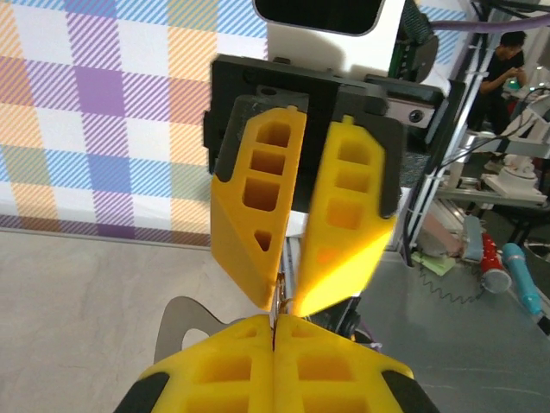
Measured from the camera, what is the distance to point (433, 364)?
565 millimetres

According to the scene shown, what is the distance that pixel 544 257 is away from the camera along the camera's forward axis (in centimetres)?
248.6

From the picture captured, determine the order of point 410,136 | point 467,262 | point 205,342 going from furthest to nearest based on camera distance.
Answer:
point 467,262 → point 410,136 → point 205,342

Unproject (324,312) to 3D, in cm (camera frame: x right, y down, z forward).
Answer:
(6.8, 14.6, 46.7)

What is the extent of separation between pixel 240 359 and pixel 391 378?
0.03 m

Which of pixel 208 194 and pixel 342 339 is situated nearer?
pixel 342 339

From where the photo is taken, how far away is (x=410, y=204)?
30.67 inches

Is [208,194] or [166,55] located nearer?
[166,55]

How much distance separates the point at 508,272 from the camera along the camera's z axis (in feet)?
2.66

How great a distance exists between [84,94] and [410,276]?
78.1 cm

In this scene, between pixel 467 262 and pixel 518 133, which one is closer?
pixel 518 133

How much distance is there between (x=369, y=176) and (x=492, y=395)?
60.9 centimetres

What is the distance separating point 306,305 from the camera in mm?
91

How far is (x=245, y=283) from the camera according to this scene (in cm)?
9.6

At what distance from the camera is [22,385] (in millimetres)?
443

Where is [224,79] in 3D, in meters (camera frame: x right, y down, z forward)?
(-0.020, -0.050, 0.134)

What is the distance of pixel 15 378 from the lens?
1.478 feet

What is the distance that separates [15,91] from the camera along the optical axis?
2.115ft

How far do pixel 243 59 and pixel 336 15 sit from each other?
0.129ft

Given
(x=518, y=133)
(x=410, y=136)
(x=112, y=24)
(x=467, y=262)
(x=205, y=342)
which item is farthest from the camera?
(x=467, y=262)

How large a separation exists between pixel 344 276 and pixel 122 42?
2.222 feet

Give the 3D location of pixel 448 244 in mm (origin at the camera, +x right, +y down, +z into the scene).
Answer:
(428, 93, 836)

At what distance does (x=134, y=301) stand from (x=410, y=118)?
583mm
